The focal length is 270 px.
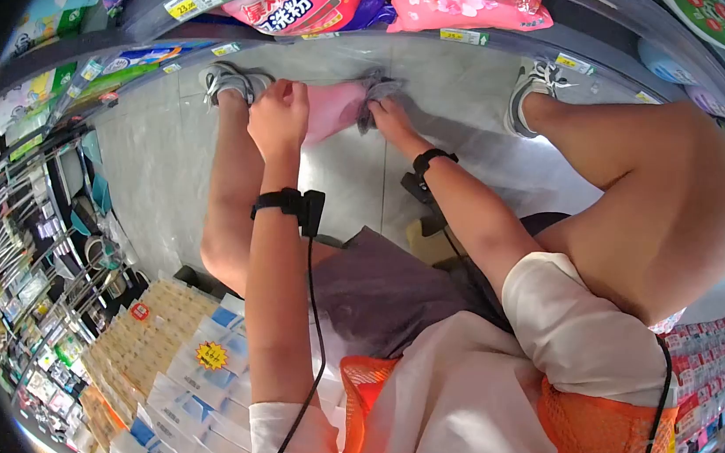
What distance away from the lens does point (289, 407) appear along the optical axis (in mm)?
229

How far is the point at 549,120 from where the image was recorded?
335 millimetres

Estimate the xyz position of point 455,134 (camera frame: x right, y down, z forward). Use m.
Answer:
(0.218, -0.218, 0.588)

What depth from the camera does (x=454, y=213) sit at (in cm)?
40.1

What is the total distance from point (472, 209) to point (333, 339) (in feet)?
1.010

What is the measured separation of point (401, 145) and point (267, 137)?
0.242 meters

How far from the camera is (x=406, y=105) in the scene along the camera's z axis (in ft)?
1.935

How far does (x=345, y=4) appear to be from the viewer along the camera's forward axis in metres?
0.322

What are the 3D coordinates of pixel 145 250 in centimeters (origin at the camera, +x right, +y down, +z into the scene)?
(-143.1, 16.4, 134.7)

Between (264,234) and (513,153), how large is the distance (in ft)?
1.904

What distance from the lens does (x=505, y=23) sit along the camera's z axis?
307 millimetres

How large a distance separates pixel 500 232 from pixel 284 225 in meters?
0.280

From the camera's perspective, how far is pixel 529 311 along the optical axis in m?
0.224

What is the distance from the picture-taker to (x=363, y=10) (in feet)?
1.176

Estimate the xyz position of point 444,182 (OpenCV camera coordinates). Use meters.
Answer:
(0.131, -0.072, 0.417)

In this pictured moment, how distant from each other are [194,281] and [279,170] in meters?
1.004

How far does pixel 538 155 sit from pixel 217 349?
44.27 inches

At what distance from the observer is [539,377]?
196 mm
